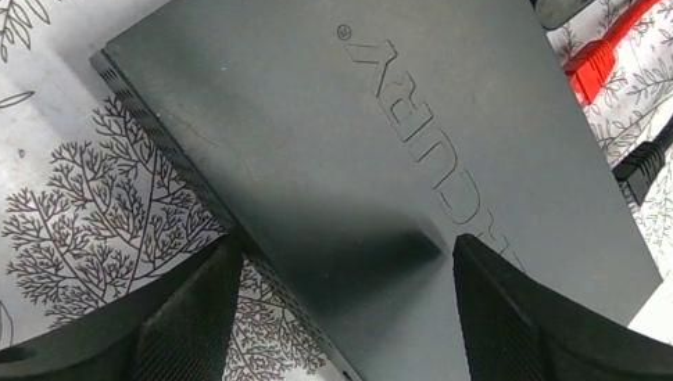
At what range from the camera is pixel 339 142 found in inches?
5.37

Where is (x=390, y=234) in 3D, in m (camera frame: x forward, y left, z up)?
(0.146, -0.013, -0.011)

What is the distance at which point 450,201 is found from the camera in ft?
0.501

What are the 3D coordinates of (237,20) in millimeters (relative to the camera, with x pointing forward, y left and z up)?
(123, 20, 35)

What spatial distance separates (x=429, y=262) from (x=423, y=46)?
54 millimetres

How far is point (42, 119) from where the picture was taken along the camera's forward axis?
13.1 centimetres

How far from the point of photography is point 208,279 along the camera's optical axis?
4.76 inches

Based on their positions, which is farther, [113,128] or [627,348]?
[113,128]

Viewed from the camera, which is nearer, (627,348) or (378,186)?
(627,348)

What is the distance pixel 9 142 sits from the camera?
0.129 metres

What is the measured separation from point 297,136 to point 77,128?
0.050 metres

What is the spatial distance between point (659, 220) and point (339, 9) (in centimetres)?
17.4

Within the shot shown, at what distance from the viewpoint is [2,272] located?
5.16 inches

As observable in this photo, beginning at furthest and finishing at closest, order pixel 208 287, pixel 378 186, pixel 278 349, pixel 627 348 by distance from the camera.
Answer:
pixel 278 349 > pixel 378 186 > pixel 208 287 > pixel 627 348

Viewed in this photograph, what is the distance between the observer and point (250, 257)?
0.148 m

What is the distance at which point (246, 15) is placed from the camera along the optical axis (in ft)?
0.405

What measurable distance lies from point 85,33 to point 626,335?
0.401ft

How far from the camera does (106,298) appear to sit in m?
0.142

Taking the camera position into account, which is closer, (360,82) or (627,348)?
(627,348)

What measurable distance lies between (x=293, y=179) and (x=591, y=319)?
68 millimetres

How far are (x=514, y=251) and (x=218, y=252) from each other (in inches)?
3.24

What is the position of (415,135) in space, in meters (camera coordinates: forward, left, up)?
(0.146, -0.020, 0.014)

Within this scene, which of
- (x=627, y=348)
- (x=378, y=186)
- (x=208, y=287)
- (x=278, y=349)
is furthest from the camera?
(x=278, y=349)
